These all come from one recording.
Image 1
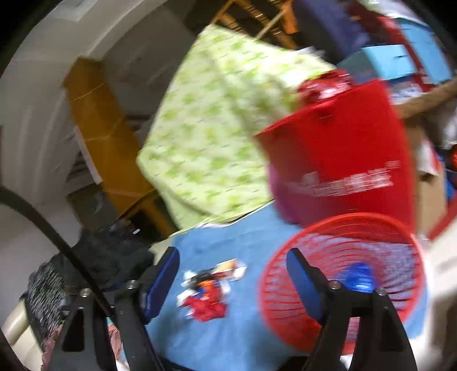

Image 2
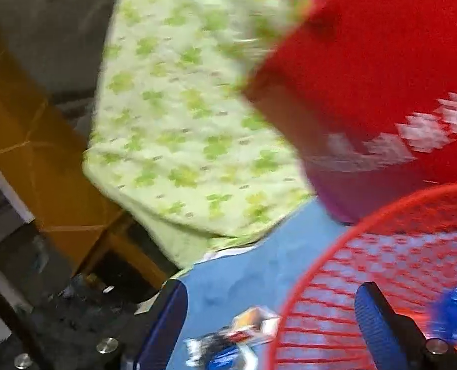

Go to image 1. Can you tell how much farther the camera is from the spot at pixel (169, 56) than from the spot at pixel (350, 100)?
By about 2.07 meters.
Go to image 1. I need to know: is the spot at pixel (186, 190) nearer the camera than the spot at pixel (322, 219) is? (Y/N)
N
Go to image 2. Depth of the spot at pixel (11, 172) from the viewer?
That's 1.35 meters.
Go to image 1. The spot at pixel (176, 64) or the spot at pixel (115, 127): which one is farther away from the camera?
It's the spot at pixel (176, 64).
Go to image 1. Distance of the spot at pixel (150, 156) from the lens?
1.33 meters from the camera.
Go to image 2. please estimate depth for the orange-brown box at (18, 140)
Estimated at 1.29 meters.
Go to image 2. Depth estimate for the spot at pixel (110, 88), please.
1.35 meters from the camera.
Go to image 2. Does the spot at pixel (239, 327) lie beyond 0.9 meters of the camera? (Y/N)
N
